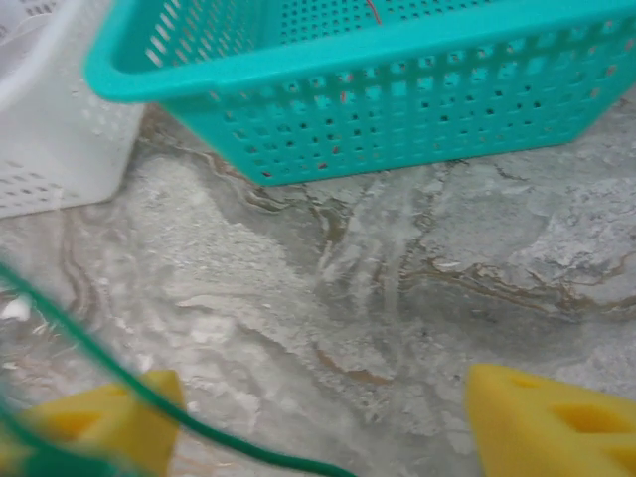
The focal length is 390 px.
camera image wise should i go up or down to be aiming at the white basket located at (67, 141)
Up
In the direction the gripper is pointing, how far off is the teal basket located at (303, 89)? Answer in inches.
3.7 inches
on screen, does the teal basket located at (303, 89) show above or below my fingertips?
Above
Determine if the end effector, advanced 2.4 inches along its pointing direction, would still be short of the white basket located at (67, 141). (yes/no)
Yes
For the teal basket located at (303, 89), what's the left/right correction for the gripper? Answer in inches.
Left: 0.3 inches
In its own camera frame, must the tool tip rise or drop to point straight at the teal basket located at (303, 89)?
Up
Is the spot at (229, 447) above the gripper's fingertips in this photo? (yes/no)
No
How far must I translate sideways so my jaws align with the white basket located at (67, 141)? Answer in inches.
Left: 5.4 inches
